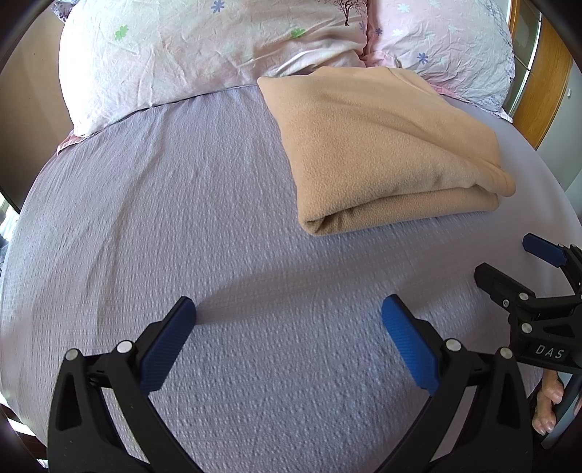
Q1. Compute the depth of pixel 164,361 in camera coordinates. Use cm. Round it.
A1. Looks like 7 centimetres.

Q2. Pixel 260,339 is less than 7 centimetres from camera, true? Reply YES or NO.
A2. NO.

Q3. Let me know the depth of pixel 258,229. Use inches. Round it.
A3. 5 inches, roughly.

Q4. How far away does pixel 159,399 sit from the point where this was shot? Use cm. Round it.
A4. 8 centimetres.

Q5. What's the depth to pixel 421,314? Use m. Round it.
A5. Its depth is about 0.11 metres.

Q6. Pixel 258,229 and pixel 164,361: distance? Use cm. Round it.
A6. Somewhere around 9 centimetres.

